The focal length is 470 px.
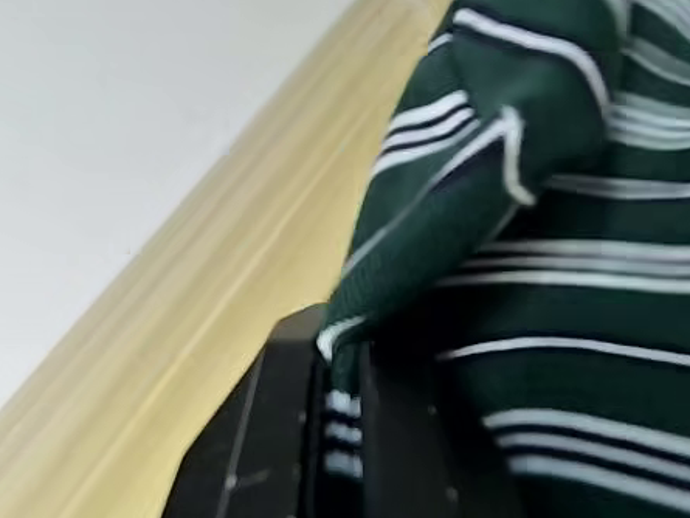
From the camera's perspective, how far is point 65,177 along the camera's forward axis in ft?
1.900

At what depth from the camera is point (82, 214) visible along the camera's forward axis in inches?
23.37

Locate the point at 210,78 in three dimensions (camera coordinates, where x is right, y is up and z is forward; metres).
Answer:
(-0.199, 0.266, 0.688)

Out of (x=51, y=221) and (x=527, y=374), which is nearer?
(x=527, y=374)

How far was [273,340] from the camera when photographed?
0.240 feet

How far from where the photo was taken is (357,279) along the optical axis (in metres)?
0.072

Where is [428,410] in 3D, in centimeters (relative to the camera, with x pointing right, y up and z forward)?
(1.1, -2.0, 6.1)

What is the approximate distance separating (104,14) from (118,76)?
0.078m

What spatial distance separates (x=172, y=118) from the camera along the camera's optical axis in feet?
2.162

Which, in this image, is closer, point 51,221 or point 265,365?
point 265,365

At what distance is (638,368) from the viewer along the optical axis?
0.229ft

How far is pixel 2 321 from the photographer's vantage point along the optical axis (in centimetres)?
54.5

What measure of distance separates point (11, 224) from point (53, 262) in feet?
0.207

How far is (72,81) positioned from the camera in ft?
1.910

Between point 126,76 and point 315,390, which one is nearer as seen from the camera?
point 315,390

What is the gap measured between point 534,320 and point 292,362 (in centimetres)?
3.9

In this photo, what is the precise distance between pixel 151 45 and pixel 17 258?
328mm

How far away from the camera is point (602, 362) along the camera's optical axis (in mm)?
71

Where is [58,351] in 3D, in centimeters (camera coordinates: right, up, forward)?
(-35.7, -11.5, 57.7)
